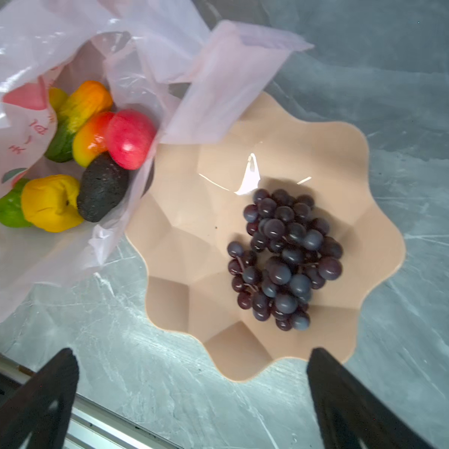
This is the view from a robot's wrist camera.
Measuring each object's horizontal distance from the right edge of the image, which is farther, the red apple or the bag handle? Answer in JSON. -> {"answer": "the red apple"}
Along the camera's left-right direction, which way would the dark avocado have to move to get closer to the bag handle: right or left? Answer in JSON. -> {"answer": "right"}
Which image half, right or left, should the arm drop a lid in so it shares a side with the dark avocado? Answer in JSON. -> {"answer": "left"}
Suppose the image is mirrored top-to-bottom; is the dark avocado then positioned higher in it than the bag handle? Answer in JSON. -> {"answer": "yes"}
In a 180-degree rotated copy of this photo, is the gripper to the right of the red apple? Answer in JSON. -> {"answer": "no"}
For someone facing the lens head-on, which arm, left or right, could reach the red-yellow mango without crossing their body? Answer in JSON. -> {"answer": "right"}
